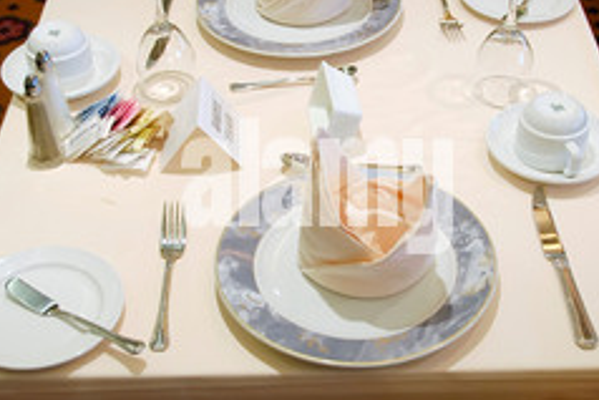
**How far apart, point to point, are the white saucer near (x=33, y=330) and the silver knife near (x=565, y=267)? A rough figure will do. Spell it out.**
Fifty-eight centimetres

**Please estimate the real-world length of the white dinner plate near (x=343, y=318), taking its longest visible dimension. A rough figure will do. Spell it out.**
Twenty-nine centimetres

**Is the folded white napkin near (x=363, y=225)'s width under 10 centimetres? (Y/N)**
N

